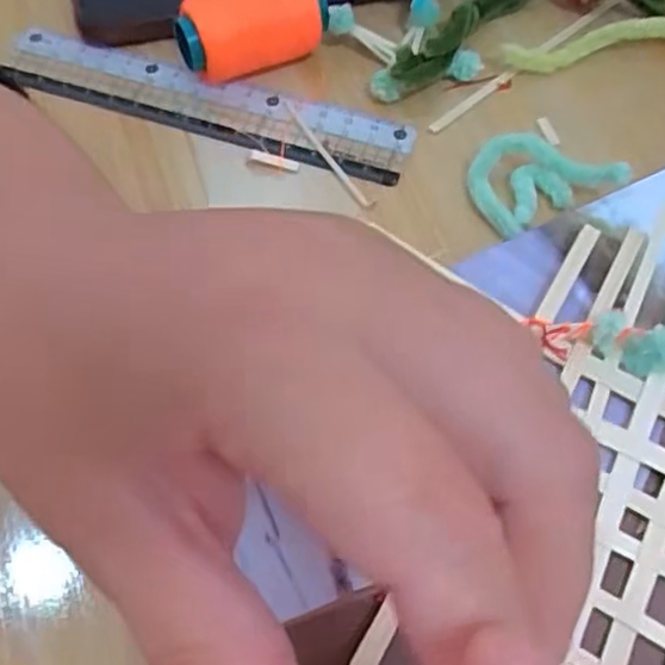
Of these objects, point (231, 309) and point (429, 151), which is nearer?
point (231, 309)

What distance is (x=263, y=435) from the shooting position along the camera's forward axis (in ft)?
0.314

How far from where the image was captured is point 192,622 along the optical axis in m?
0.107

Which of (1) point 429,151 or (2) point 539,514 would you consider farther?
(1) point 429,151

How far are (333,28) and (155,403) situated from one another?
0.237m

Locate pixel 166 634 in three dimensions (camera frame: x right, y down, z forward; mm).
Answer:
(-24, 44, 107)

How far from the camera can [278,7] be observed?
0.277 meters

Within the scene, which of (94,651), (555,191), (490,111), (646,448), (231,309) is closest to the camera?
(231,309)

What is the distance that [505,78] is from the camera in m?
0.293

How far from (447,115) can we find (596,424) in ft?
0.436

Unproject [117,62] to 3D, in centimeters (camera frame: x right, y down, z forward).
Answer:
(-8.3, -10.4, 29.7)

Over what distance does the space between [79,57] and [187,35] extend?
5.5 centimetres

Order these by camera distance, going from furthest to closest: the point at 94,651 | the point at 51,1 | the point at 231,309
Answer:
1. the point at 51,1
2. the point at 94,651
3. the point at 231,309

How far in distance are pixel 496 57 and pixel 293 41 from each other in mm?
80

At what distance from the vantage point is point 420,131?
0.279m

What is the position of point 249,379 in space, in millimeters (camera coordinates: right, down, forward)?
(-11, 6, 98)

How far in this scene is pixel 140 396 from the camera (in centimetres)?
10.5

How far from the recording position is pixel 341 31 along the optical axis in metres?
0.301

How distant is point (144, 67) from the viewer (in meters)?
0.294

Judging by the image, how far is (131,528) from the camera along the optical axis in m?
0.114

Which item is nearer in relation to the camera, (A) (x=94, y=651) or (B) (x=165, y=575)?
(B) (x=165, y=575)

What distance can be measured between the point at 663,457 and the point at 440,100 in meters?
0.154
